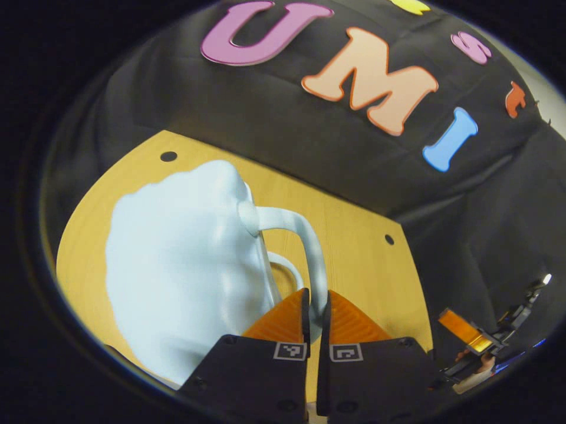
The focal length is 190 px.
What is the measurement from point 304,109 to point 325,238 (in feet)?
1.336

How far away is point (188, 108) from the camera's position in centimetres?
46.5

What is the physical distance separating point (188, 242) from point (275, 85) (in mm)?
468

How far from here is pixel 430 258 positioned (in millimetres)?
586

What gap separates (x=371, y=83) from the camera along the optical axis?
330mm

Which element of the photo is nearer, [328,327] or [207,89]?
[328,327]

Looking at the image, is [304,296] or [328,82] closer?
[304,296]

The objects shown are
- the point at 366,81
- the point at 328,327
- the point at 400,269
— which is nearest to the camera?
the point at 328,327

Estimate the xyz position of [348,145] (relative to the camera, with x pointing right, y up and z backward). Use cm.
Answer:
(18.3, 22.6, -49.9)

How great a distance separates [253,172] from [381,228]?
1.749 feet

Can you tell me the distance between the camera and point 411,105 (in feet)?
1.143

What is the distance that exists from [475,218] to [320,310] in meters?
0.823

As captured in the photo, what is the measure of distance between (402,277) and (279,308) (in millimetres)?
607

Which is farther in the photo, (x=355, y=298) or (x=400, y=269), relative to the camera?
(x=400, y=269)

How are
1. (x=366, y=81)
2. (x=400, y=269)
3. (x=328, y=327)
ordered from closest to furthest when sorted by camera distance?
(x=328, y=327), (x=366, y=81), (x=400, y=269)

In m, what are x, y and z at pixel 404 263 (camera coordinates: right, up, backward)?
(0.446, -0.222, -0.573)

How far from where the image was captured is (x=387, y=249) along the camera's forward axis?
590 millimetres

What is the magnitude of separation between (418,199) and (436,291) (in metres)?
0.494

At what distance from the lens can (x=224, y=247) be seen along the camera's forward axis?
0.453ft

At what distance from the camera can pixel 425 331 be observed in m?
0.373

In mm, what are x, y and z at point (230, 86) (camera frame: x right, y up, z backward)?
(-167, 386, -396)

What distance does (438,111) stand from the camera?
333 millimetres

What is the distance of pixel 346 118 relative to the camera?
431 millimetres
